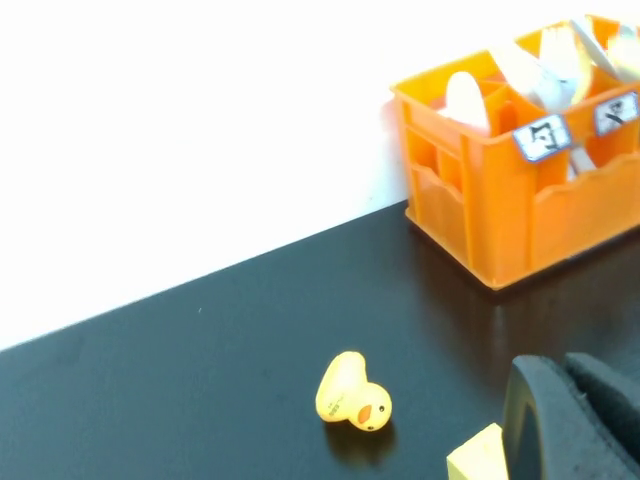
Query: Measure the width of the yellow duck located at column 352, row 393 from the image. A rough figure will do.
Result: Roughly 2in.
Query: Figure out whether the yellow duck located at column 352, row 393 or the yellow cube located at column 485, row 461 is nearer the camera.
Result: The yellow cube.
